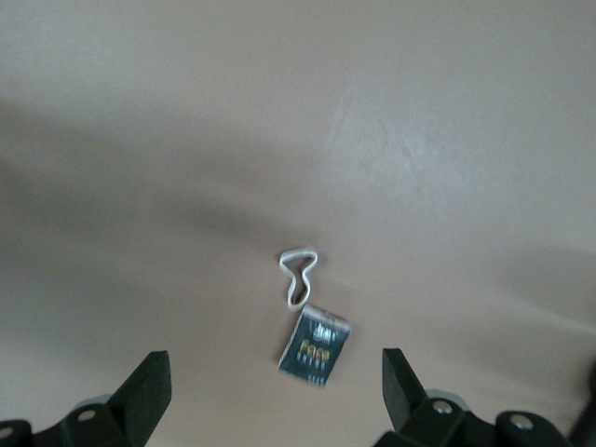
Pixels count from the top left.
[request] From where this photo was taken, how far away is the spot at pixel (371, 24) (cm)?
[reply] 31.7 centimeters from the camera.
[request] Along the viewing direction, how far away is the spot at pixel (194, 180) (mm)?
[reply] Close to 356 millimeters.
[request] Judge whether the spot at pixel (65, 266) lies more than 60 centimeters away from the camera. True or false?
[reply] false
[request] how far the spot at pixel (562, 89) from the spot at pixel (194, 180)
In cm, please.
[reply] Approximately 35.2 centimeters.
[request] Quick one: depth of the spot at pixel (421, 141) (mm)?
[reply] The camera is 337 millimeters from the spot at pixel (421, 141).
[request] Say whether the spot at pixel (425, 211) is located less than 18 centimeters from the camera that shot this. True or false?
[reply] false
